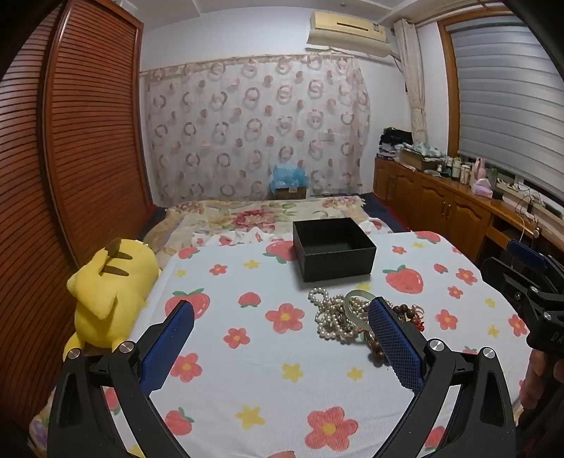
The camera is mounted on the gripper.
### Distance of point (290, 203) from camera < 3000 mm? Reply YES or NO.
YES.

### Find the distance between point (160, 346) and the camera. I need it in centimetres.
6.8 cm.

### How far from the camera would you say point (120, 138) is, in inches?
31.5 in.

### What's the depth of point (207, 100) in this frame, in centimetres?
169.5 cm.

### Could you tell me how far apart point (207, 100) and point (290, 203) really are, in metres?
1.375 m.

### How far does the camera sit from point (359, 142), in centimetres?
201.9 cm.

